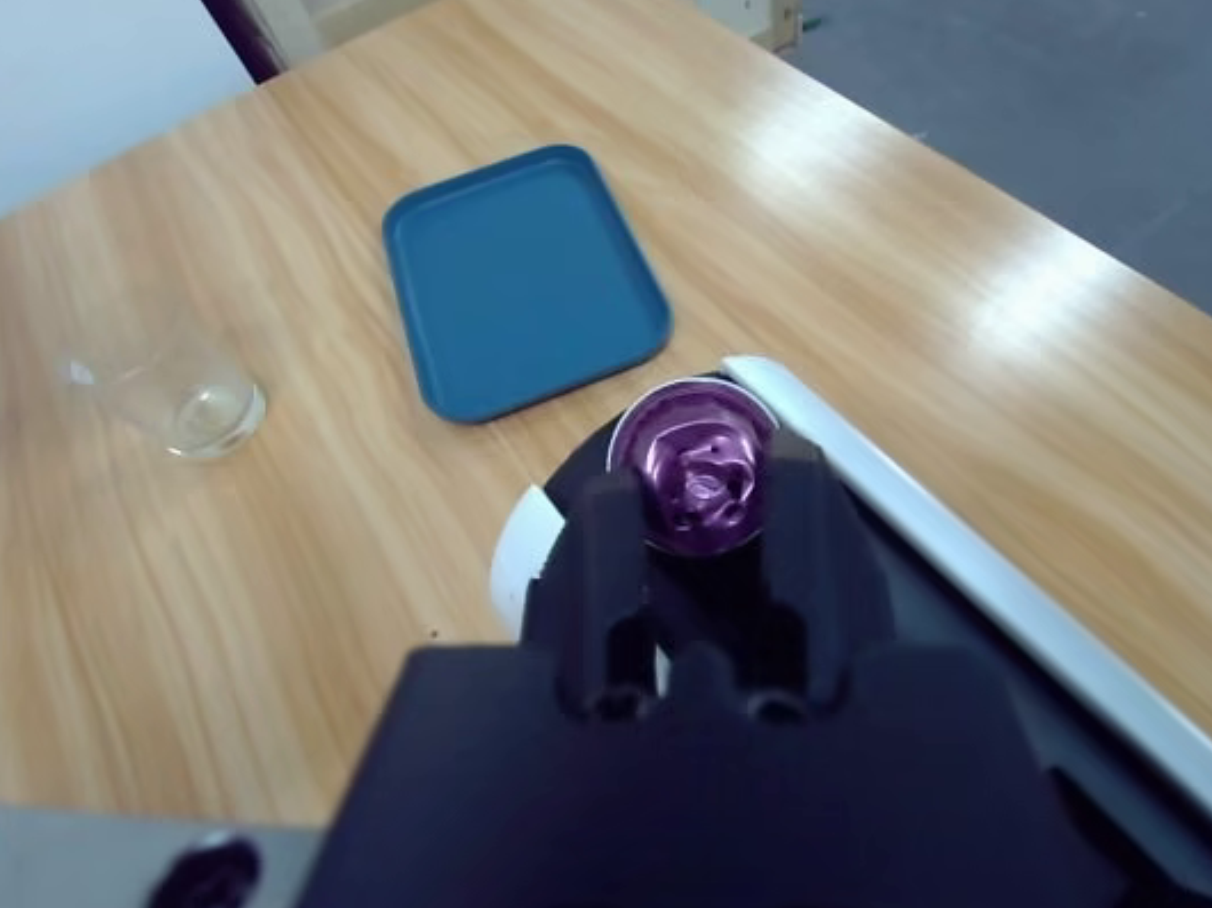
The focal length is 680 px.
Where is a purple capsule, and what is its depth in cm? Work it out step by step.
Pixel: (698, 472)
Edge pixels: (676, 554), (701, 377)
Size in pixels = sqrt((701 - 676)**2 + (554 - 377)**2) = 179 px
Real size ~ 3.2 cm
Depth = focal length * real size / size in pixels = 680 * 3.2 / 179 = 12.2 cm
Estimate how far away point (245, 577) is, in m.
0.397
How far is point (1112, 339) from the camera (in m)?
0.409
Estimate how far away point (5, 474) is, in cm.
45.6
